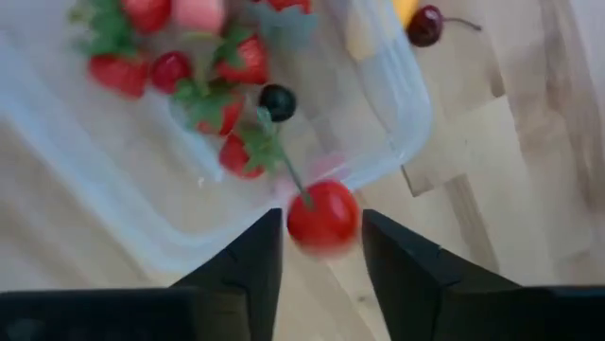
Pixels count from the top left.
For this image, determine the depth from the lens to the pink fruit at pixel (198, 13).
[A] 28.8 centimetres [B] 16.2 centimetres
[B] 16.2 centimetres
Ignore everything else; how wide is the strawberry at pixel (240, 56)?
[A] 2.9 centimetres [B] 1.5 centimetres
[A] 2.9 centimetres
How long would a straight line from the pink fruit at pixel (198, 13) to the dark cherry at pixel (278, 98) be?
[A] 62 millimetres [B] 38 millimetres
[A] 62 millimetres
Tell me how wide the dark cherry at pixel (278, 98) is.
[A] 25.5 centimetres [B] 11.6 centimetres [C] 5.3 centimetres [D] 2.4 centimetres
[D] 2.4 centimetres
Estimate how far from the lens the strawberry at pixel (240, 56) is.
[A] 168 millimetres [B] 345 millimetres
[A] 168 millimetres
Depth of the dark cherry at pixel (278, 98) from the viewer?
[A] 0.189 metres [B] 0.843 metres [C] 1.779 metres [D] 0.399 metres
[A] 0.189 metres
